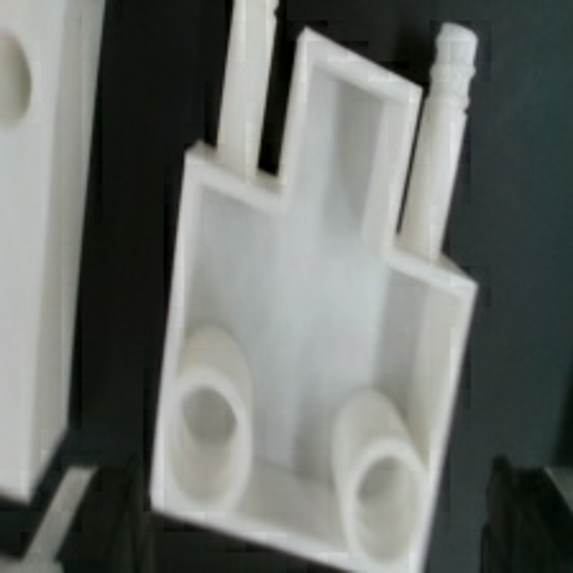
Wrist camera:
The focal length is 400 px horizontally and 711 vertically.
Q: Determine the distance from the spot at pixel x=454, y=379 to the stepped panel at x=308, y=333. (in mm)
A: ~56 millimetres
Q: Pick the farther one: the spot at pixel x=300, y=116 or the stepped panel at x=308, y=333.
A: That would be the stepped panel at x=308, y=333.
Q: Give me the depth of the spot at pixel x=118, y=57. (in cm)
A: 14.9 centimetres, roughly.
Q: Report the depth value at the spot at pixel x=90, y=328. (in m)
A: The spot at pixel x=90, y=328 sits about 0.162 metres away.
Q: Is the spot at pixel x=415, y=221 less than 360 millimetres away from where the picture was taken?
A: yep
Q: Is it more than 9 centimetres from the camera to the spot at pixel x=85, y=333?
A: yep
